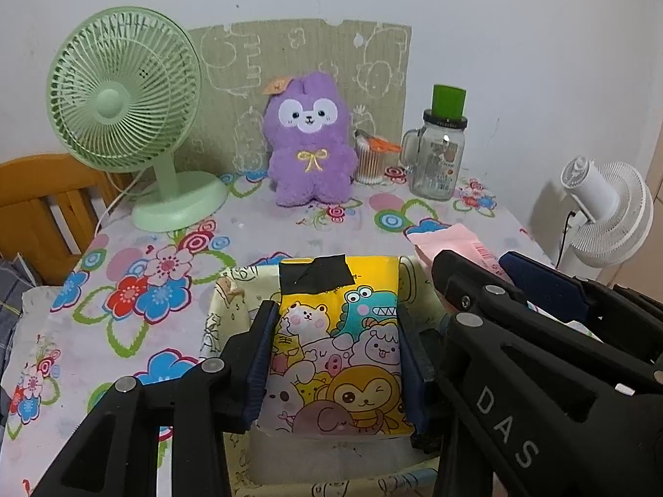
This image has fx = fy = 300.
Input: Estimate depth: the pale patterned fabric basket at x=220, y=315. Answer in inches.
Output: Approximately 7.0 inches
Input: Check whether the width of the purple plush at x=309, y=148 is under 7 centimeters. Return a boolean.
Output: False
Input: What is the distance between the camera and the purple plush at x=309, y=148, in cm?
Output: Approximately 42.7 centimeters
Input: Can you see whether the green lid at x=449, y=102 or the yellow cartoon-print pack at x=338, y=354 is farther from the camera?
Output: The green lid
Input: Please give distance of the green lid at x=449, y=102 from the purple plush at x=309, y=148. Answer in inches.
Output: Approximately 8.7 inches
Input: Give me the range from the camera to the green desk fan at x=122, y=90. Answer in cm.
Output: Approximately 24.4 centimeters
